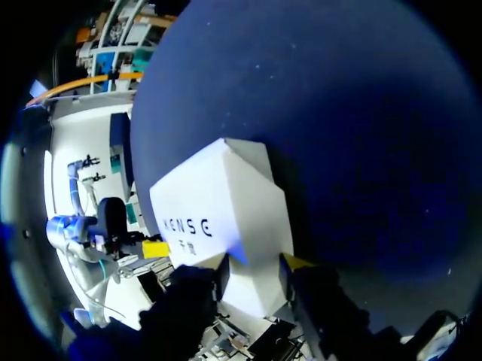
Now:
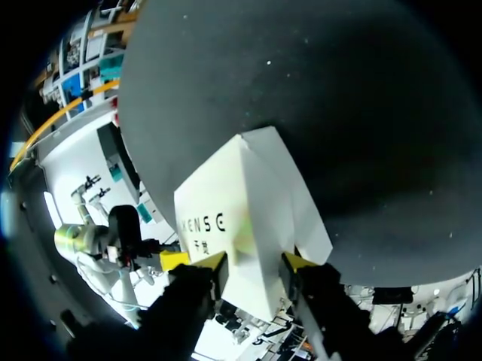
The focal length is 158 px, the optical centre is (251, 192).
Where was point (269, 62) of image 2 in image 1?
[264, 74]
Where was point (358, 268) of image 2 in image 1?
hidden
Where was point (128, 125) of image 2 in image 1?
[137, 120]
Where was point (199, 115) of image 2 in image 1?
[195, 119]
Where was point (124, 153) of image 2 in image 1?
[128, 147]
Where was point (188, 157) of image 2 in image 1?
[177, 160]
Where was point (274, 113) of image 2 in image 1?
[258, 122]
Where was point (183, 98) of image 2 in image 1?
[187, 102]
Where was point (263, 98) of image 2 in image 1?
[251, 108]
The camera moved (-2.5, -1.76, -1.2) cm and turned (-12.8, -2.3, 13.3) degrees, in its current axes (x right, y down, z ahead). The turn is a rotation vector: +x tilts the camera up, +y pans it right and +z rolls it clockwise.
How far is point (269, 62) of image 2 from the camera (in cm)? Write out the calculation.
Match in image 1: (264, 74)
Lens distortion: too large to triangulate
Depth by eye ≈ 9.2 cm
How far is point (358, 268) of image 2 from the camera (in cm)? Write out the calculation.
Match in image 1: hidden, so can't triangulate
Depth by eye ≈ 14.3 cm
